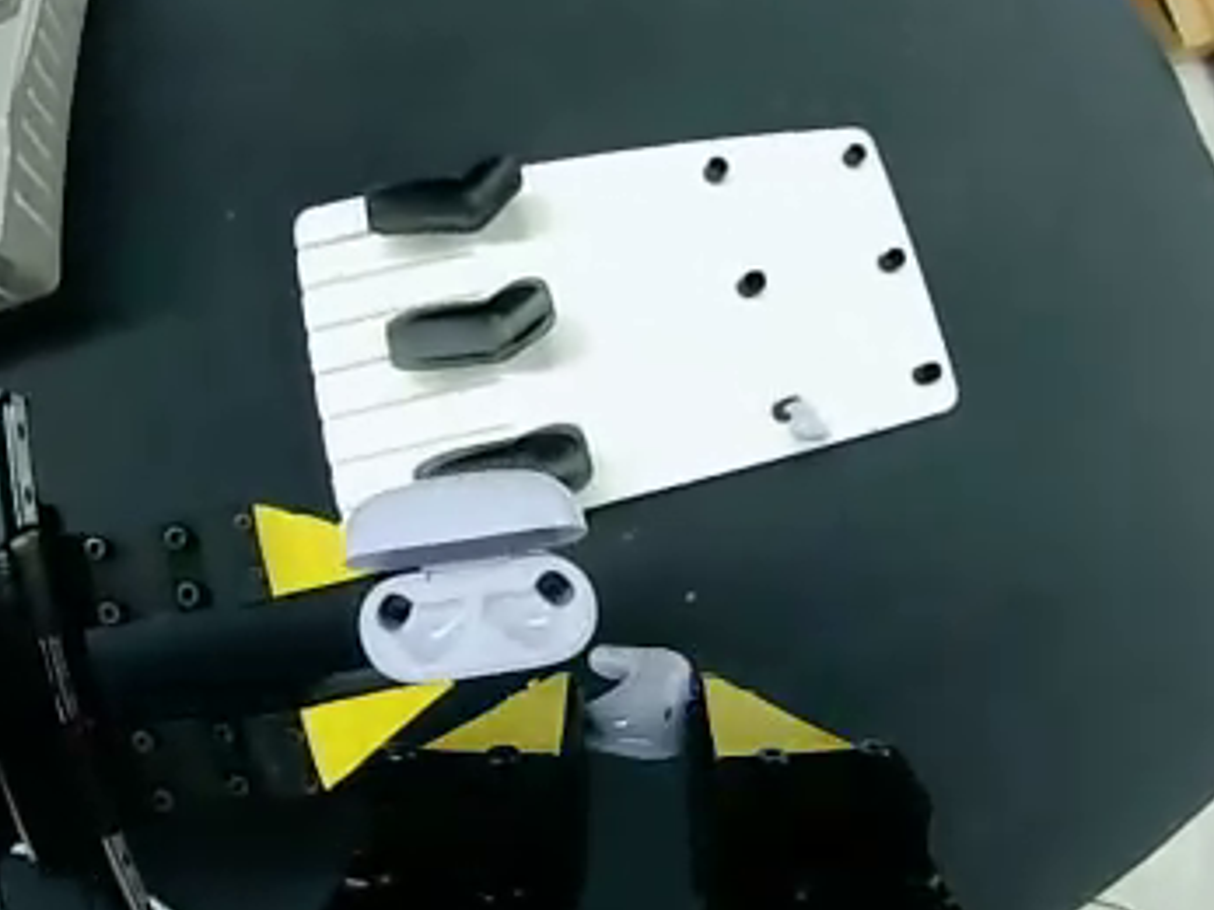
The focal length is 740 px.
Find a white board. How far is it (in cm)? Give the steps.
Location: (669, 365)
Edge pixels: (593, 159), (654, 493)
Span in pixels = √((654 − 593)² + (493 − 159)²) = 340 px
Physical span ≈ 16.0 cm
Depth = focal length × physical span ÷ span in pixels = 740 × 16.0 ÷ 340 = 34.8 cm
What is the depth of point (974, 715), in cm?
33.9
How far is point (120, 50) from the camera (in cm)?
31.1
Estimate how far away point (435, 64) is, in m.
0.34
